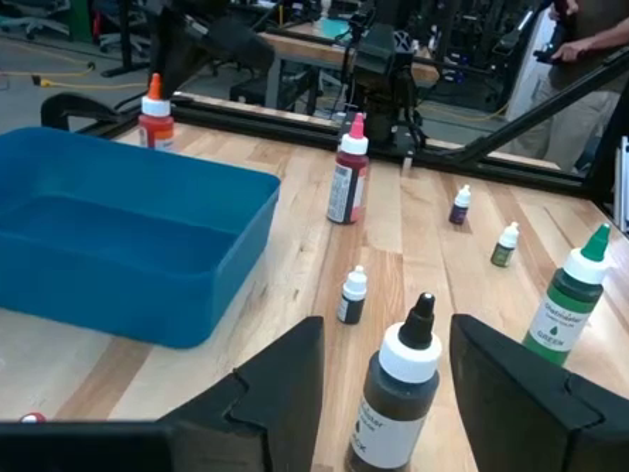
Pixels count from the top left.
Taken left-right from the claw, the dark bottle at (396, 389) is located 11 millimeters right.
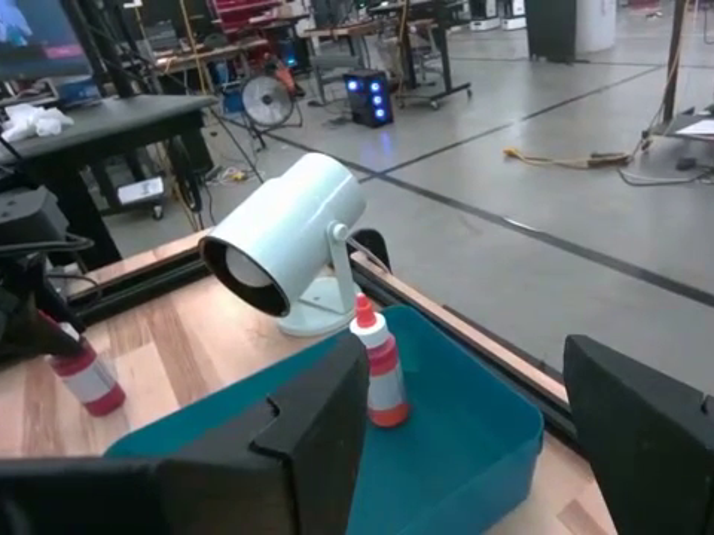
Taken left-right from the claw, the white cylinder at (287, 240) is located 136 millimeters left.
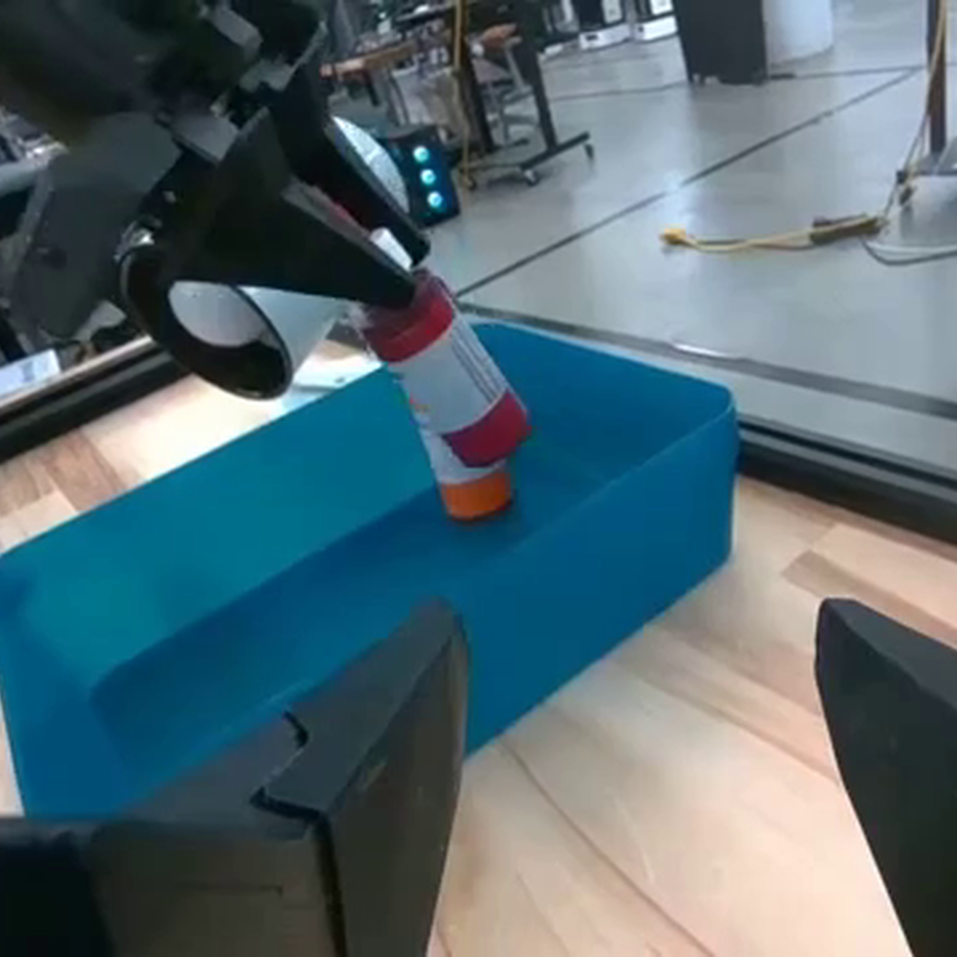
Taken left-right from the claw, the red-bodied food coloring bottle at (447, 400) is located 54 millimeters left.
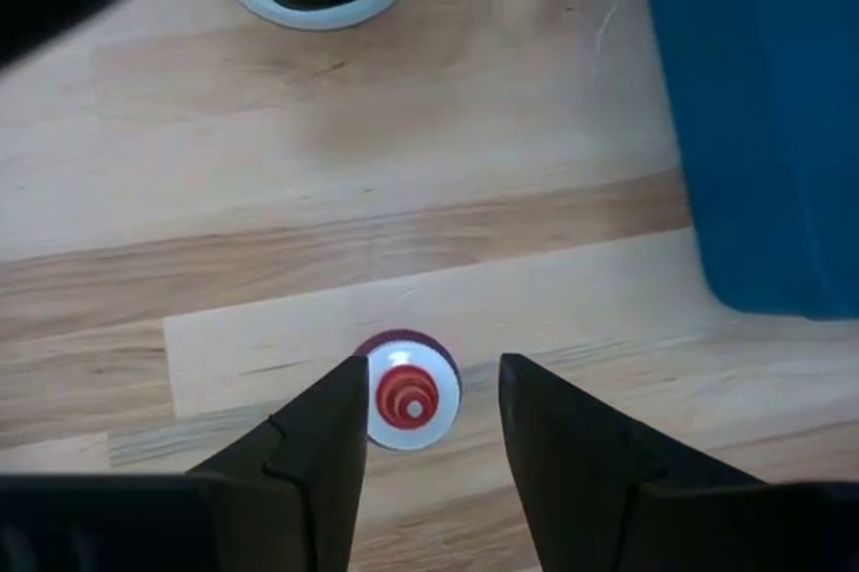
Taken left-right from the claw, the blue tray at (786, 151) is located 123 millimeters right.
